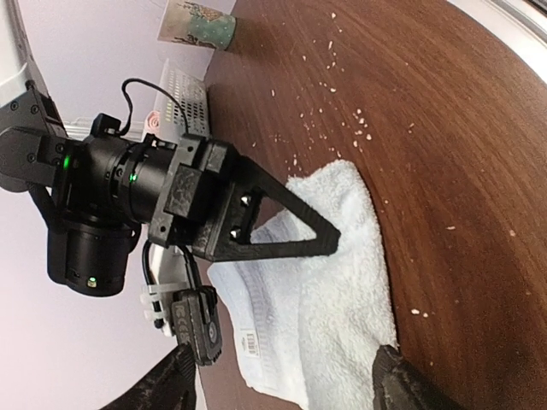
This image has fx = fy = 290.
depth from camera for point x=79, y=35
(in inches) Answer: 19.5 inches
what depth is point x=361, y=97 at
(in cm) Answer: 19.0 centimetres
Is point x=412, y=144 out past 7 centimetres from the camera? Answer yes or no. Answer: Yes
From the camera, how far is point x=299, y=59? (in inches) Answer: 10.4 inches
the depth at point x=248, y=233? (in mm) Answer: 199 millimetres
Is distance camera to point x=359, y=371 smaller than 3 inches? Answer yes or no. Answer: No
